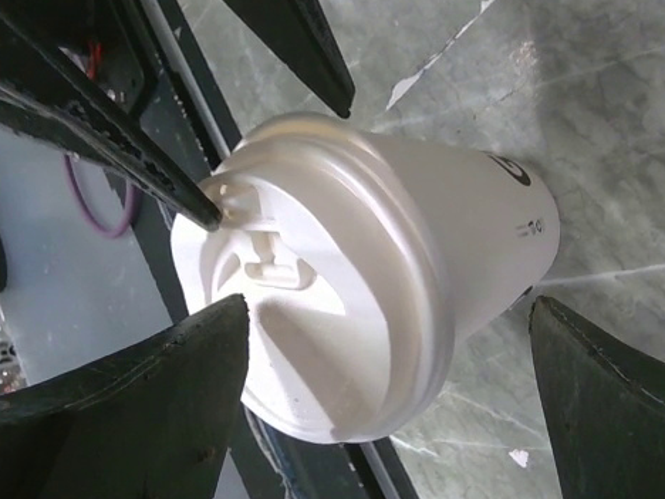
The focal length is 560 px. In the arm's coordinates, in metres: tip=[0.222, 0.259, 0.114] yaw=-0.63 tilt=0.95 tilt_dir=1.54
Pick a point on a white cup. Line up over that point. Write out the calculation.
White cup: pixel (368, 248)
Spot straight below the gripper: (389, 307)
Error right in the image ≈ 0.009 m (measured in the arm's xy plane; from this camera angle, the point appears left of the landing spot)
Error up in the image ≈ 0.020 m
Image right, in the arm's axes = (cos(yaw), sin(yaw)) = (cos(-0.63), sin(-0.63)) = (0.808, -0.589)
Image up, in the arm's axes = (-sin(yaw), cos(yaw)) = (0.589, 0.808)
Move = error right × image right + error up × image up = 0.009 × (0.808, -0.589) + 0.020 × (0.589, 0.808) = (0.019, 0.011) m
Target = tip + move = (0.222, 0.259) + (0.019, 0.011) = (0.241, 0.270) m
Length of the move = √(0.019² + 0.011²) = 0.022 m
Lined up to begin with (within 0.02 m)? 0.022 ≥ 0.02, so no
